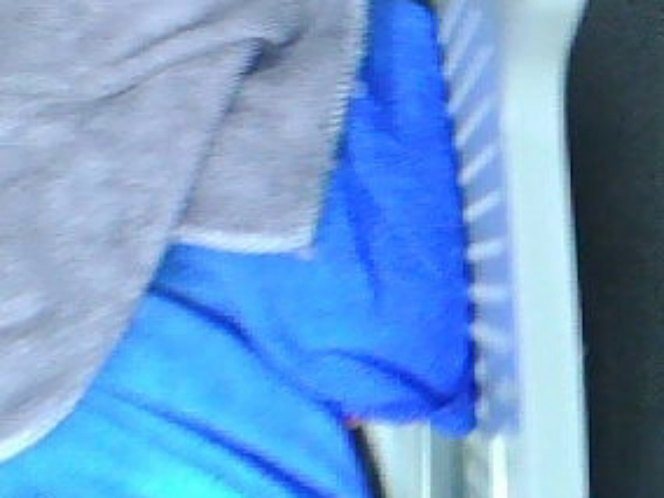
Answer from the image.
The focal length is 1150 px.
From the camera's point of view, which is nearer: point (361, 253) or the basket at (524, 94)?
basket at (524, 94)
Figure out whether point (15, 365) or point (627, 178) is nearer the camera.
point (15, 365)
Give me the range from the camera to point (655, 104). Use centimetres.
38.2
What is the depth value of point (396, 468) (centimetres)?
37.0
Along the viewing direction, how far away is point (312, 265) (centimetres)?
33.1
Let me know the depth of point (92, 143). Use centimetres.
32.6
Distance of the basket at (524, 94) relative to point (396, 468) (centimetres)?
17.5
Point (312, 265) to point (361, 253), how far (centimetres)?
1.4
